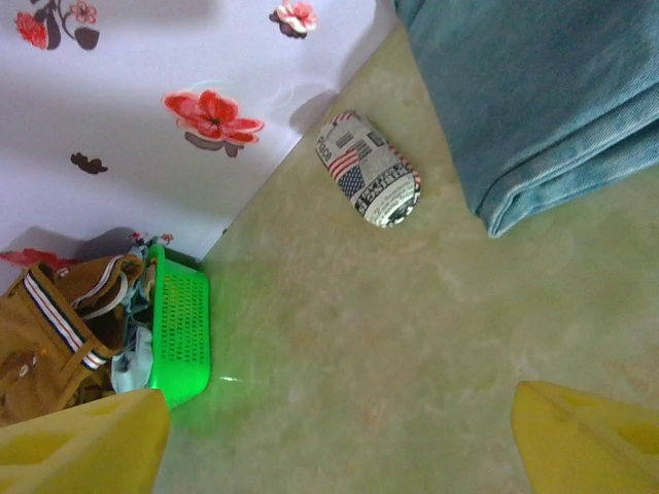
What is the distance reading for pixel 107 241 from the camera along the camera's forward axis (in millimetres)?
642

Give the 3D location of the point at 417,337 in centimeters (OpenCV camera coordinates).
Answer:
(6.9, 7.2, 32.3)

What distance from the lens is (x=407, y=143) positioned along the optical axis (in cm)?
37.5

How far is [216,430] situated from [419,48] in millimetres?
537

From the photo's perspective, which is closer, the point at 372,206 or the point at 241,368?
the point at 372,206

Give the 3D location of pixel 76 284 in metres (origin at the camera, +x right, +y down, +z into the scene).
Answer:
(-0.344, 0.050, 0.535)

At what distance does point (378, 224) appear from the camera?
35.3 centimetres

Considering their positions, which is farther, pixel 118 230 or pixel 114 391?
pixel 118 230

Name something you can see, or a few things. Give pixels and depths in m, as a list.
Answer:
- striped waistband [57, 314]: 0.466 m
- green basket [180, 320]: 0.591 m

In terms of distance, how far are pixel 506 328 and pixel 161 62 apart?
0.408 m

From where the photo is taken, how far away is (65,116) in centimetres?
44.2

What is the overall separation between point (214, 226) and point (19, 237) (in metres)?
0.286

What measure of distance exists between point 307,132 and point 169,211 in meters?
0.251

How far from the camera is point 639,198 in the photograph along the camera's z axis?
22.1 cm

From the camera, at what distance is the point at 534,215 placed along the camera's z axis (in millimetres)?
266

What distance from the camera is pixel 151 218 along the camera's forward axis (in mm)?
615

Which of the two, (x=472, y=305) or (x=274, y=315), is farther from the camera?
(x=274, y=315)

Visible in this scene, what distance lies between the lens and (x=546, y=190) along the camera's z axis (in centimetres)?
24.3
